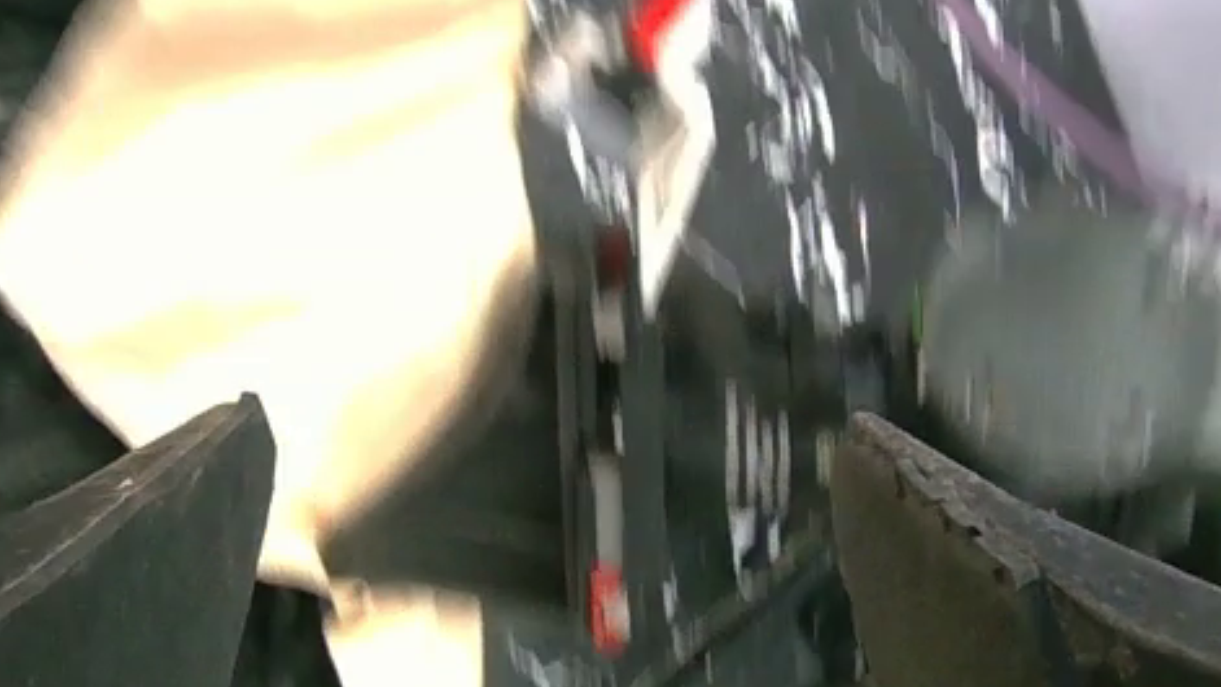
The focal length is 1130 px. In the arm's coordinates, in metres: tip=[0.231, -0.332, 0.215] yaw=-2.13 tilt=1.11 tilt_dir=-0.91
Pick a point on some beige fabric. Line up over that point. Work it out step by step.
Beige fabric: pixel (255, 229)
Where the gripper would land: (140, 425)
Offset right in the picture ≈ -0.004 m
Offset up in the picture ≈ 0.040 m
Picture right, in the arm's axes = (cos(yaw), sin(yaw)) = (cos(-2.13), sin(-2.13)) = (-0.531, -0.848)
Picture up, in the arm's axes = (-sin(yaw), cos(yaw)) = (0.848, -0.531)
Move = offset right × picture right + offset up × picture up = -0.004 × (-0.531, -0.848) + 0.040 × (0.848, -0.531) = (0.036, -0.018) m
Target = tip + move = (0.231, -0.332) + (0.036, -0.018) = (0.267, -0.350) m
Distance to move = √(0.036² + (-0.018)²) = 0.040 m
Lined up before the move (within 0.02 m)? 0.040 ≥ 0.02, so no
